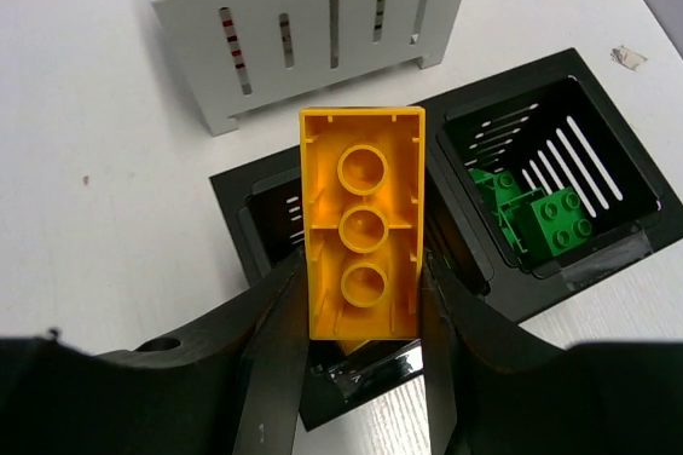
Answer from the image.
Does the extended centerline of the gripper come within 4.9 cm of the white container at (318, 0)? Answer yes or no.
Yes.

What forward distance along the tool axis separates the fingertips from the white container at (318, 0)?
About 181 mm along the axis.

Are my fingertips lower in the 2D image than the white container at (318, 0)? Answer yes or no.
Yes.

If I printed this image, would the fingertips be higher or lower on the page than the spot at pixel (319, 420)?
In the image, the fingertips appear higher than the spot at pixel (319, 420).

